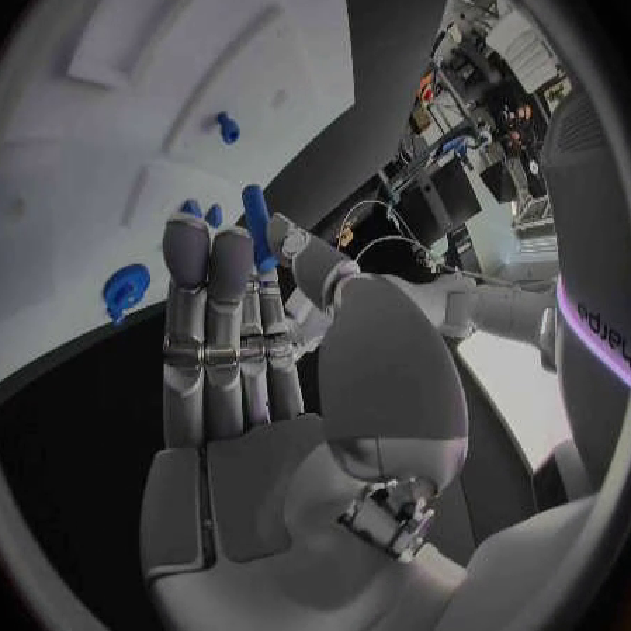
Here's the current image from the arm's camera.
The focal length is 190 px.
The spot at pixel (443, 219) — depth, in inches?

37.0 inches

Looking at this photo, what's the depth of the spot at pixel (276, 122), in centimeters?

14.1 centimeters

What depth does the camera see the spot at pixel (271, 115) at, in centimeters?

13.0 centimeters

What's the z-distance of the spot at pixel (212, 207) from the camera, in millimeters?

179 millimeters

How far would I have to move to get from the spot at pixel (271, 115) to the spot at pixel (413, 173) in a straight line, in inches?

45.1 inches

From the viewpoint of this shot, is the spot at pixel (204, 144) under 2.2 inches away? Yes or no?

no

